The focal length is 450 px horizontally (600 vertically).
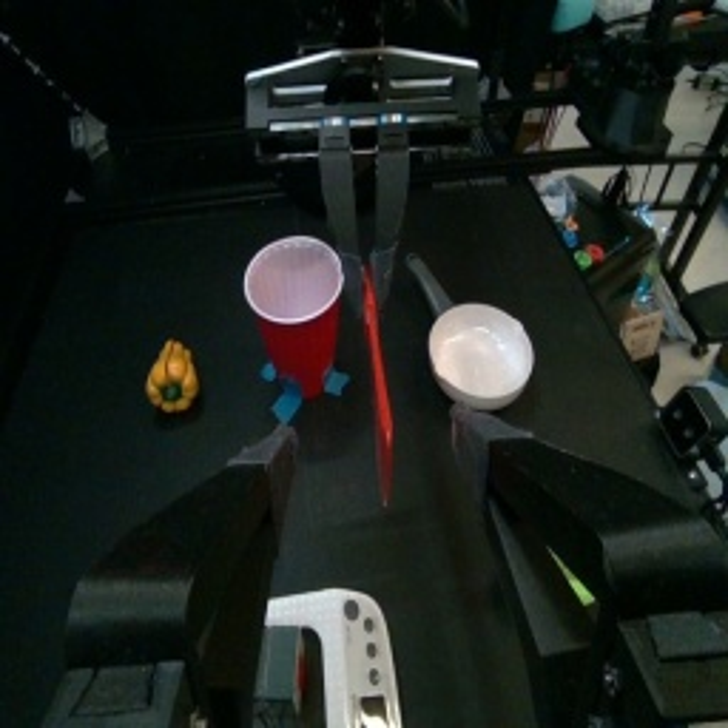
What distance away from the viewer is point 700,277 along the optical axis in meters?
1.98

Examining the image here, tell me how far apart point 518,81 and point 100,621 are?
1068mm

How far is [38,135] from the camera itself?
70.3cm

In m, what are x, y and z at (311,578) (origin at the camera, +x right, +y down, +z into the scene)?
(-0.053, 0.155, 0.434)

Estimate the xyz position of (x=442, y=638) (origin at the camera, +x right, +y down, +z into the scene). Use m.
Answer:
(0.070, 0.186, 0.406)

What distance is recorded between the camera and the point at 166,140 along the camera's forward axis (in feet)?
2.81

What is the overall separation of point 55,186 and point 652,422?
92.5 centimetres

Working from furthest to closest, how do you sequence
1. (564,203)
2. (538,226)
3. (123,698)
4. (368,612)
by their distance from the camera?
1. (564,203)
2. (538,226)
3. (368,612)
4. (123,698)

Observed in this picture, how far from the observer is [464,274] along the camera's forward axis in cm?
66.0

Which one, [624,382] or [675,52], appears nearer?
[624,382]

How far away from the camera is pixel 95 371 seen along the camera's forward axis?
22.36 inches

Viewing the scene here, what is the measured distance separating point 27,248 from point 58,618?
1.438 ft

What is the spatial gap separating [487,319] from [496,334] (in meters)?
0.02

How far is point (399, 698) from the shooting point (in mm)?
381

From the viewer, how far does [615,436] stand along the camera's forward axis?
51.8 cm

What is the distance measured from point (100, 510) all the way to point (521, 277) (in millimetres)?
586

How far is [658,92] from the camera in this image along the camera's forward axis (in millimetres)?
789

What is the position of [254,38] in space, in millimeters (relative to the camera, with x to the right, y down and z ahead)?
(-208, -464, 831)

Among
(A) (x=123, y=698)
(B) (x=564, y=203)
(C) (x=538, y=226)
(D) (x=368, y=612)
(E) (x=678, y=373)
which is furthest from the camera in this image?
(E) (x=678, y=373)

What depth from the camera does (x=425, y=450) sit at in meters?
0.51

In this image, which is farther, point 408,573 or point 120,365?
point 120,365

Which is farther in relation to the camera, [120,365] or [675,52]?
[675,52]

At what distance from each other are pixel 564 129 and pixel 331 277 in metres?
0.79
